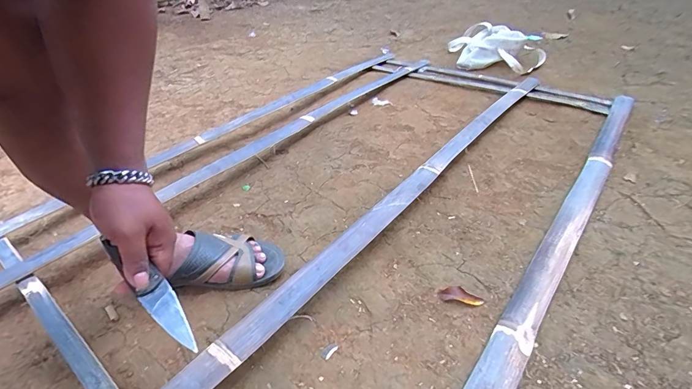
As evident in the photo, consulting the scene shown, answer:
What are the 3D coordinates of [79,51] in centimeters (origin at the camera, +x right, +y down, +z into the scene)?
(-24.3, -13.1, 33.2)

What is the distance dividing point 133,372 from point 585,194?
83.6cm

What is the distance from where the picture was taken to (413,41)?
5.793 feet

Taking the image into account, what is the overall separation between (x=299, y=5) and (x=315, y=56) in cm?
113.7

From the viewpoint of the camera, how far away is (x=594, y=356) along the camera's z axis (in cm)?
48.7

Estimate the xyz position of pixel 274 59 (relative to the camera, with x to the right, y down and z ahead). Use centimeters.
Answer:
(-31.3, -59.5, 160.1)

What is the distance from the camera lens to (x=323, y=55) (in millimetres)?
1646

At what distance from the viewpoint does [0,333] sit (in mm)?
581

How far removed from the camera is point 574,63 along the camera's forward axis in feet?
4.465

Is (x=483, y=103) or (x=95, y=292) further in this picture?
(x=483, y=103)

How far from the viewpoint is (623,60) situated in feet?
5.098

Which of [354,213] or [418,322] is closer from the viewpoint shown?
[418,322]

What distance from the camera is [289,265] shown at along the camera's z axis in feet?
2.143

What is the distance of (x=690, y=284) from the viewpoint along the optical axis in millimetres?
567

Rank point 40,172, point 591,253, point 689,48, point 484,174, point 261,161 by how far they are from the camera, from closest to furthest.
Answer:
1. point 40,172
2. point 591,253
3. point 484,174
4. point 261,161
5. point 689,48

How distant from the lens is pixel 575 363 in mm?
482

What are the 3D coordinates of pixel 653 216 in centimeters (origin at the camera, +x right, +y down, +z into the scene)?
(58.3, 4.2, 69.2)

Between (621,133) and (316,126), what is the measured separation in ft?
2.698

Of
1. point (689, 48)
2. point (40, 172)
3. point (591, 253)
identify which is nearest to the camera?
point (40, 172)

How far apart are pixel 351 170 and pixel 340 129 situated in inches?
8.68

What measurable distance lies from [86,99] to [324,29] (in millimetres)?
1822

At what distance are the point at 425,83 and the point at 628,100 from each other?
1.998 feet

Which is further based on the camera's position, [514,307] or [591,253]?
[591,253]
